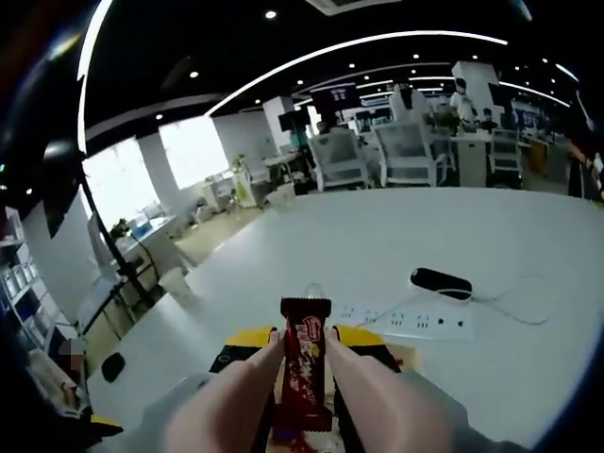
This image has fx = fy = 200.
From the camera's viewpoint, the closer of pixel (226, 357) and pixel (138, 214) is pixel (226, 357).
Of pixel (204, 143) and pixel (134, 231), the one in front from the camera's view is pixel (134, 231).
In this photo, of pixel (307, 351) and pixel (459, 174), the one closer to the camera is pixel (307, 351).
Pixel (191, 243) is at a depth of 3.16 m.
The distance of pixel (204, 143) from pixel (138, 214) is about 2.53 m.
